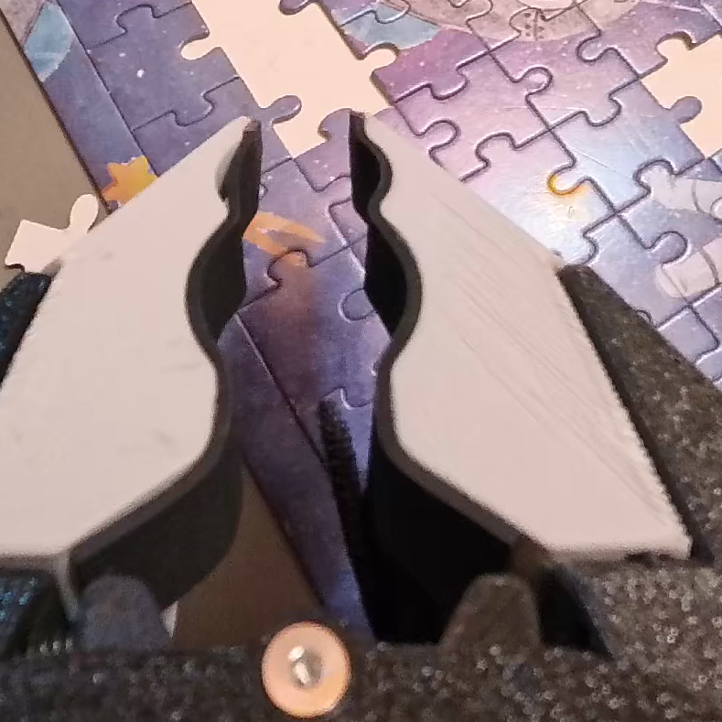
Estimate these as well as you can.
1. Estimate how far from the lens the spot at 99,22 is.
Approximately 0.179 m
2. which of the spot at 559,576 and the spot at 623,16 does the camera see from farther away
The spot at 623,16
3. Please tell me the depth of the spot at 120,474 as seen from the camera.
Approximately 0.072 m
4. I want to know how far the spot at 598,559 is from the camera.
Approximately 0.069 m
